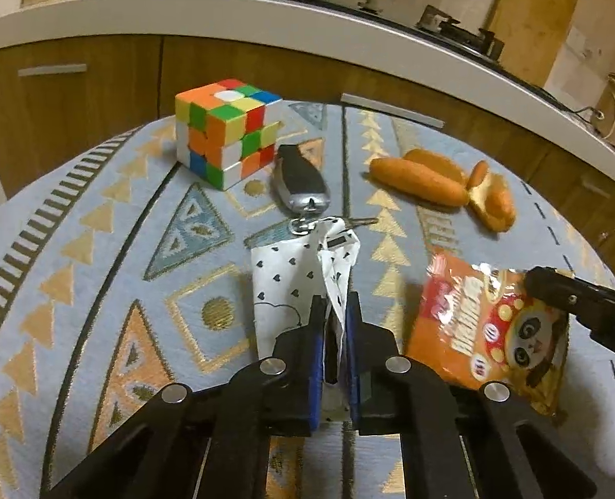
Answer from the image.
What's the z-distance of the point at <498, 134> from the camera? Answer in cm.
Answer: 38.3 cm
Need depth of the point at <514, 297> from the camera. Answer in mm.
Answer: 159 mm
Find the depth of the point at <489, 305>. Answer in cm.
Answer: 15.8 cm
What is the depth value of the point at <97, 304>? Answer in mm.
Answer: 138 mm
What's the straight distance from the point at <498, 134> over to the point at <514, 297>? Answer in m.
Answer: 0.339 m
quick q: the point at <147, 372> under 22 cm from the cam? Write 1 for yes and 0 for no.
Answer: 1
